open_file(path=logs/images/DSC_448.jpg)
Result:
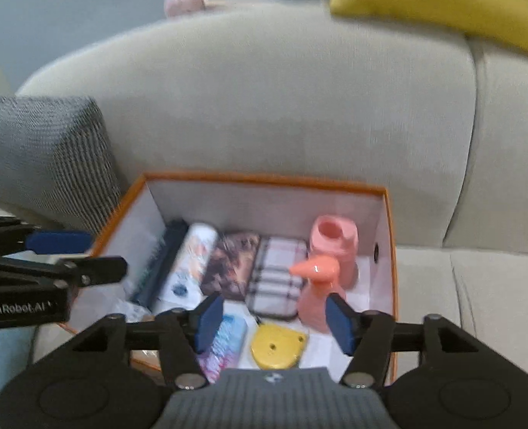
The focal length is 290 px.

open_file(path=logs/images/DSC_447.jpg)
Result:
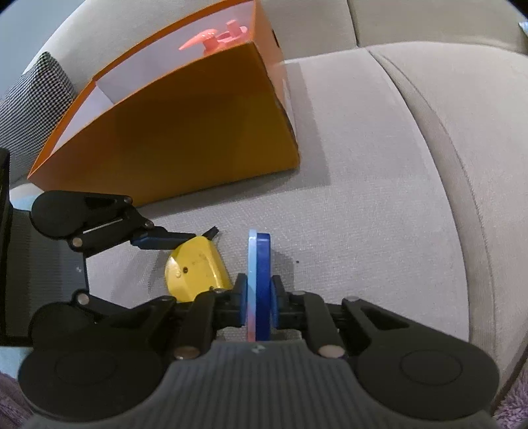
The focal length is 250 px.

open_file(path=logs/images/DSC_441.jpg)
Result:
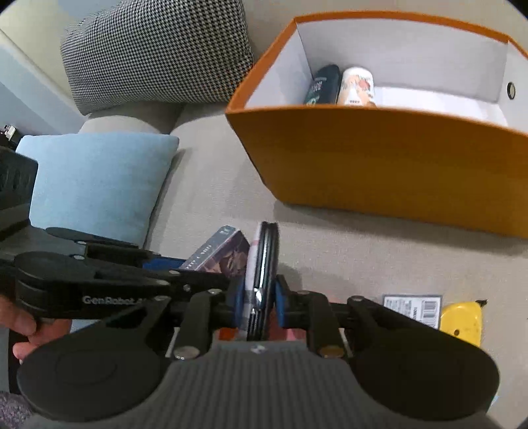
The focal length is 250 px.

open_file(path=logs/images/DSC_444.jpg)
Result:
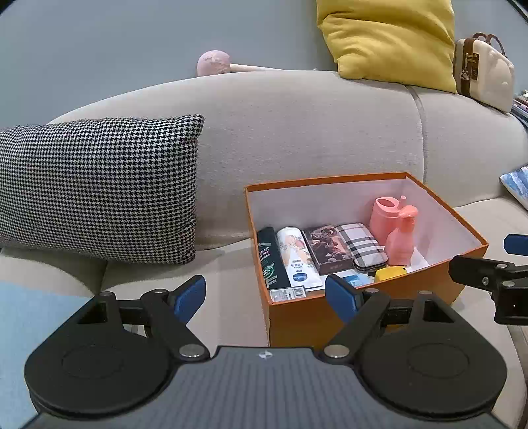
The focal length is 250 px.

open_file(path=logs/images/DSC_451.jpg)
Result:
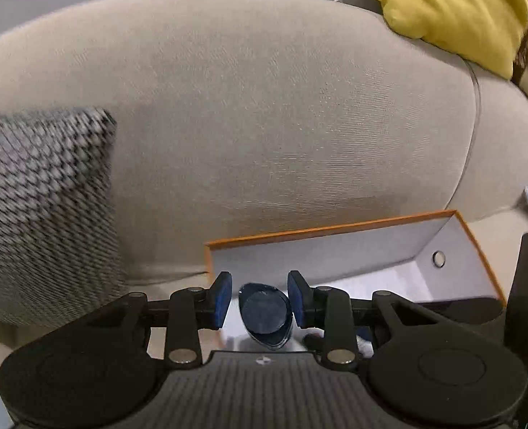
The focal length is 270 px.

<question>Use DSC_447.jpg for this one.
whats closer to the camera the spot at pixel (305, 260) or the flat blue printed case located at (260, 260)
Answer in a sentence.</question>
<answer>The flat blue printed case located at (260, 260) is the nearer one.</answer>
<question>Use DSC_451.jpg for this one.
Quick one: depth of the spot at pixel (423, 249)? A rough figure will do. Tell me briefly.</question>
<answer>Around 33 cm.</answer>
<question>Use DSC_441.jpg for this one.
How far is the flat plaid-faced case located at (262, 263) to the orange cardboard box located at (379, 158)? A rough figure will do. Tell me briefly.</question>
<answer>About 11 cm.</answer>
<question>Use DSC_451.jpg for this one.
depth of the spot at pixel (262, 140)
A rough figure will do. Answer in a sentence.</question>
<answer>The spot at pixel (262, 140) sits about 25 cm away.</answer>
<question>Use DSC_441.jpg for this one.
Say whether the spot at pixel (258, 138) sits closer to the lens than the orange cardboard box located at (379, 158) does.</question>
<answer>no</answer>
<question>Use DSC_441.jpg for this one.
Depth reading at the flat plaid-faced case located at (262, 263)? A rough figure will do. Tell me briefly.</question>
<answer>Roughly 13 cm from the viewpoint.</answer>
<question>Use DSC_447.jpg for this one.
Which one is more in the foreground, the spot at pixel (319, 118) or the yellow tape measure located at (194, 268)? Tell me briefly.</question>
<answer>Should be the yellow tape measure located at (194, 268).</answer>
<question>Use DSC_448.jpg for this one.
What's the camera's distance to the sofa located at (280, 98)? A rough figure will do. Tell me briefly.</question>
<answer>Approximately 33 cm.</answer>
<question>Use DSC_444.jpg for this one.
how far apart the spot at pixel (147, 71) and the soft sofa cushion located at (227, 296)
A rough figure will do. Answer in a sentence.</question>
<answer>The distance is about 53 cm.</answer>
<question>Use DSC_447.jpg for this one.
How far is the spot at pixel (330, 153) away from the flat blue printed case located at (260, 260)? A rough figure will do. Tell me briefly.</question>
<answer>Just about 12 cm.</answer>
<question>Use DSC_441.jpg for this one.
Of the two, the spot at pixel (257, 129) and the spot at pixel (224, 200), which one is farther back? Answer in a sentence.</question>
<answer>My answer is the spot at pixel (224, 200).</answer>
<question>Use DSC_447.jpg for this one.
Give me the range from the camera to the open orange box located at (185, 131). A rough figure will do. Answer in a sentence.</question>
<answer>It's roughly 17 cm from the lens.</answer>
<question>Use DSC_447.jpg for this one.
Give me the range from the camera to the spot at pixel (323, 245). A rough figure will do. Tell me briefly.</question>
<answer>Roughly 18 cm.</answer>
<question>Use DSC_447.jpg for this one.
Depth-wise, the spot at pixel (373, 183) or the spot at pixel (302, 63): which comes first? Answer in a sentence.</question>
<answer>It's the spot at pixel (373, 183).</answer>
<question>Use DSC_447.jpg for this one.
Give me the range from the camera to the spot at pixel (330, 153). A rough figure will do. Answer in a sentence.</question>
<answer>Its depth is about 21 cm.</answer>
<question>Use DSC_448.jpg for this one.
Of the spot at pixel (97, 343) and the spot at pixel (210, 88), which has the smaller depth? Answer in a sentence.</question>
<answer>It's the spot at pixel (97, 343).</answer>
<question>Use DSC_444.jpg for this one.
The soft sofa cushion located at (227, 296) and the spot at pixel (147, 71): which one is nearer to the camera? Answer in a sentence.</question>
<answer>The soft sofa cushion located at (227, 296) is nearer the lens.</answer>
